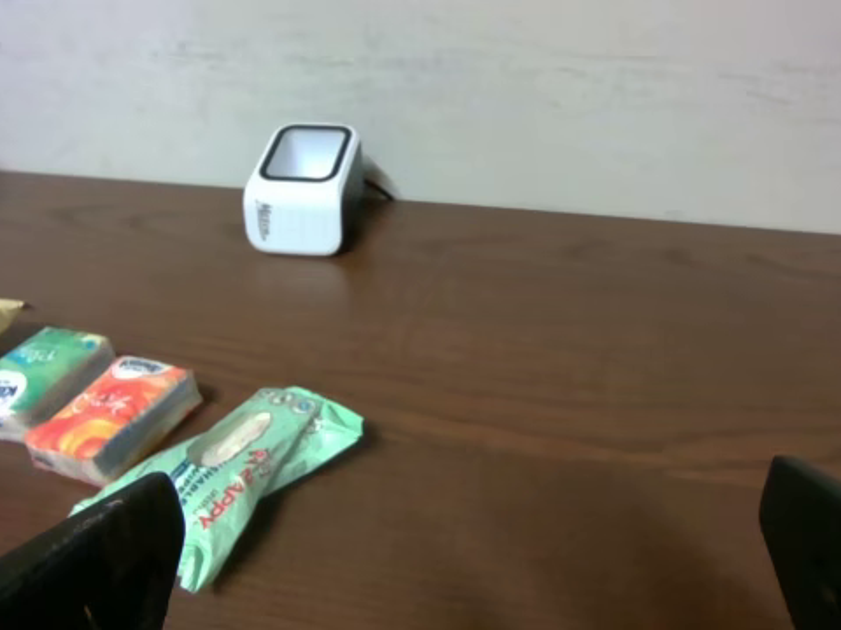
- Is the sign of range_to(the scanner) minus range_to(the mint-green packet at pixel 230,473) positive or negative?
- positive
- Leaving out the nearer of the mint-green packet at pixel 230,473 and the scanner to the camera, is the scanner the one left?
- yes
